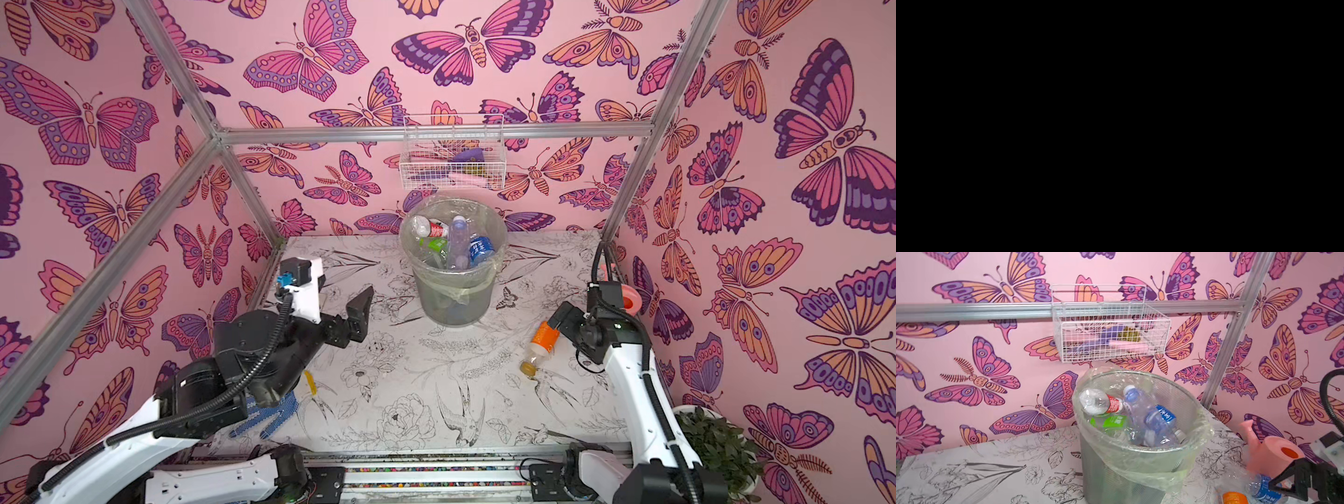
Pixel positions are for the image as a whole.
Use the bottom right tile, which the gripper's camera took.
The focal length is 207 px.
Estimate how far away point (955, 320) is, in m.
0.51
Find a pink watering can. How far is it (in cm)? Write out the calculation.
Pixel: (1270, 452)
Opposite edges: (1253, 473), (1274, 436)
Apparent size = √((1274 − 1253)² + (473 − 436)²) = 43 px
Actual size ≈ 12.0 cm
Distance = focal length × actual size ÷ apparent size = 207 × 12.0 ÷ 43 = 57.8 cm
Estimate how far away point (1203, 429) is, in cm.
35.5
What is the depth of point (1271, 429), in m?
0.72
